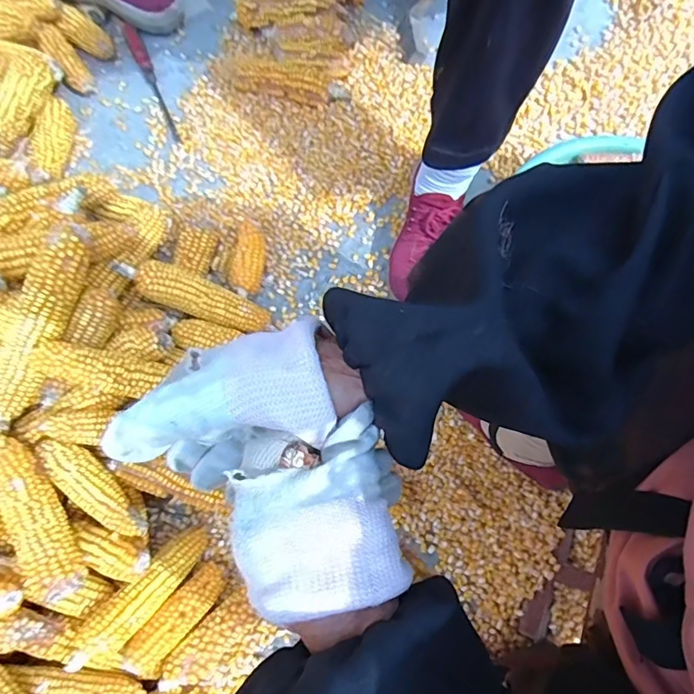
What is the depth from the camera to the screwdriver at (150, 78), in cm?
79.0
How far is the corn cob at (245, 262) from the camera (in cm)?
70.1
